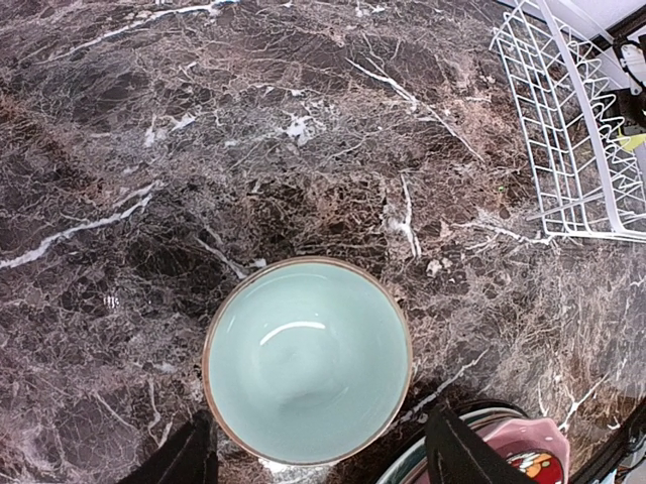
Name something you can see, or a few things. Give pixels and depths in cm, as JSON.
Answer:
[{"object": "cup", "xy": [308, 363], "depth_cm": 21.2}]

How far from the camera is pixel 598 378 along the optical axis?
1.096ft

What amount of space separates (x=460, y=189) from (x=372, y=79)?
0.132 metres

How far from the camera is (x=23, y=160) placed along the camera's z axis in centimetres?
20.0

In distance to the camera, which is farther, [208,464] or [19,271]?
[19,271]

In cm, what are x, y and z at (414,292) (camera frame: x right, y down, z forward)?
(8.1, 4.0, 27.1)

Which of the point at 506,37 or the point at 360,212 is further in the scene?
the point at 506,37

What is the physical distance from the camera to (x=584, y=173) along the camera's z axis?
1.255ft

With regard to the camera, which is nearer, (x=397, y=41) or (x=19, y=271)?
(x=19, y=271)

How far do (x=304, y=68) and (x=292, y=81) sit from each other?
0.020 m

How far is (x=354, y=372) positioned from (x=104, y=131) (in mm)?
251

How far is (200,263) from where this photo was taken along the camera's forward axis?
230mm

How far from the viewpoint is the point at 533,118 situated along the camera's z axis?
0.363 metres

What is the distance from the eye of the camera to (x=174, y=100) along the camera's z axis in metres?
0.242

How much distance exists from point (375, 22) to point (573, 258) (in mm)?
359

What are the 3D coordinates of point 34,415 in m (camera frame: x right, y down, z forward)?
(-0.206, 0.127, 0.174)

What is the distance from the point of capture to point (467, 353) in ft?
0.910

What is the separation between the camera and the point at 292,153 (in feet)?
0.859
